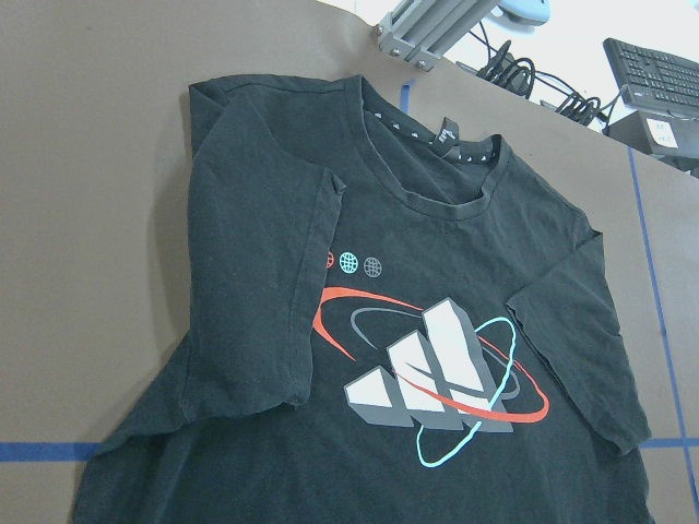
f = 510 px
Check whether the distance from the camera to the surface at [172, 202] exceeds 20 centimetres. Answer yes or no.
Yes

Under 30 centimetres from the camera, the surface at [643, 173]? Answer yes or no.
No

Who's closer to the camera, the surface at [172, 400] or the surface at [656, 118]?
The surface at [172, 400]

What's the distance between the surface at [656, 118] and the surface at [172, 400] in centimetres? Round it.
About 94 centimetres

